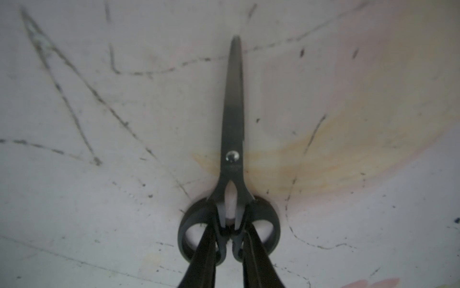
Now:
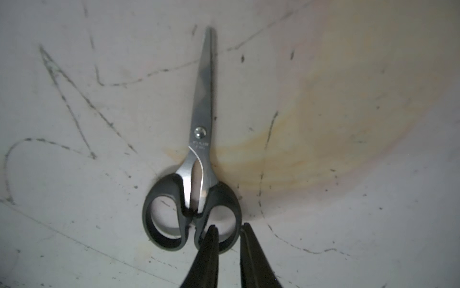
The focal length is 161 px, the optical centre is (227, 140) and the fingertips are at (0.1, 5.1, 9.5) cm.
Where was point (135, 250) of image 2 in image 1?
[141, 261]
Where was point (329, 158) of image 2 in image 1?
[363, 162]
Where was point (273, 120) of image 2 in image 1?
[319, 123]
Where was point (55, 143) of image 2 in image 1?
[43, 146]
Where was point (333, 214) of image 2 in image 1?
[352, 214]
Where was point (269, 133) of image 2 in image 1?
[312, 137]
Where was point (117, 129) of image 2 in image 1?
[133, 129]
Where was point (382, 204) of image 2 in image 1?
[395, 203]
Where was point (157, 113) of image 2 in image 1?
[188, 113]
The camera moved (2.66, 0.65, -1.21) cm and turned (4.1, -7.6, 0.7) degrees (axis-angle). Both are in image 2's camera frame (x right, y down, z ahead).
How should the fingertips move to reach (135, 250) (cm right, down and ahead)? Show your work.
Same point in image 1: (141, 261)
Lens distortion: small
Without the rotation = (141, 261) rotated by (-4.1, 7.6, -0.7) degrees = (164, 273)
Parallax in x = 164 - 135 = 29 px
Pixels from centre = 164 - 227 = -63 px
Depth = (focal length * move right - pixels from centre * move ahead) / parallax = (161 * 2.66 - (-63) * (-1.21)) / 29 = (428.26 - 76.23) / 29 = 352.03 / 29 = 12.1 cm
Right of the camera ≈ -6.9 cm
Down from the camera ≈ 7.7 cm
Offset = (right, down, depth) - fingertips = (-6.9, 7.7, 12.1) - (0.1, 5.1, 9.5) = (-7.0, 2.6, 2.6) cm
Would closing now pinch that exact spot? no
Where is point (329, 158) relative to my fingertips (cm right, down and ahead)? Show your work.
Same point in image 1: (363, 162)
Lens distortion: small
Without the rotation = (363, 162) rotated by (-4.1, 7.6, -0.7) degrees = (407, 176)
Parallax in x = 407 - 329 = 78 px
Pixels from centre = 407 - 227 = 180 px
Depth = (focal length * move right - pixels from centre * move ahead) / parallax = (161 * 2.66 - 180 * (-1.21)) / 78 = (428.26 - (-217.8)) / 78 = 646.06 / 78 = 8.3 cm
Right of the camera = (x - centre x) * depth / focal length = (329 - 227) * 8.3 / 161 = 5.3 cm
Down from the camera = (y - centre y) * depth / focal length = (158 - 140) * 8.3 / 161 = 0.9 cm
Offset = (right, down, depth) - fingertips = (5.3, 0.9, 8.3) - (0.1, 5.1, 9.5) = (5.2, -4.2, -1.2) cm
Would closing now pinch that exact spot? no
